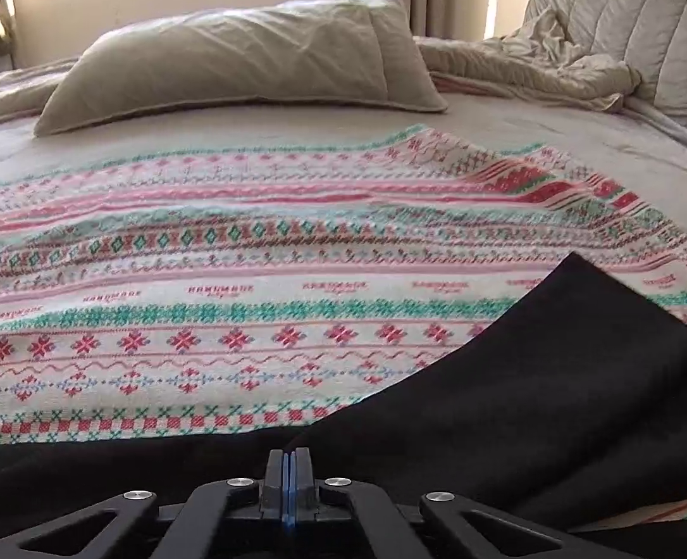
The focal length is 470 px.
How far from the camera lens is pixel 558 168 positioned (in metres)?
0.516

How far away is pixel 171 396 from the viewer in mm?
202

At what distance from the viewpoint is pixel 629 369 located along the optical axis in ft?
0.771

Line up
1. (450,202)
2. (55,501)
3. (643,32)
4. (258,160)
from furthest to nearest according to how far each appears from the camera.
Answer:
(643,32), (258,160), (450,202), (55,501)

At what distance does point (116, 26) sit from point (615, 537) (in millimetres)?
2449

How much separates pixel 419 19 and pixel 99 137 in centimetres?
200.0

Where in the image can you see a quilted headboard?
(674, 23)

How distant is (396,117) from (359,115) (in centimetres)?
5.3

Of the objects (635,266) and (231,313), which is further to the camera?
(635,266)

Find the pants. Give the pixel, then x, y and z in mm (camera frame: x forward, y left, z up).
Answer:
(579, 365), at (238, -133, -44)

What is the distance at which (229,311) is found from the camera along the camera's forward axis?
26.1cm

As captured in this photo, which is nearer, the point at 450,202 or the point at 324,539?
the point at 324,539

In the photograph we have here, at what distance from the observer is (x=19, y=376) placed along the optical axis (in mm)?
202

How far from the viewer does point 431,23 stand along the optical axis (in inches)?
83.97

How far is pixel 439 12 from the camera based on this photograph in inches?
83.03

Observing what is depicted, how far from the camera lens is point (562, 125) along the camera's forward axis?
2.526 ft

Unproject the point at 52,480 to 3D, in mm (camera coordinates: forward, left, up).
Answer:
(150, 116, -78)

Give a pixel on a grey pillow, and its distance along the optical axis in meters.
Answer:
[244,61], 0.657 meters

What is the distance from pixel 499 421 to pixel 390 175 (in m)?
0.312

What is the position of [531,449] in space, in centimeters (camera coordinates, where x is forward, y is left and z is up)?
(18.3, -8.3, -7.0)
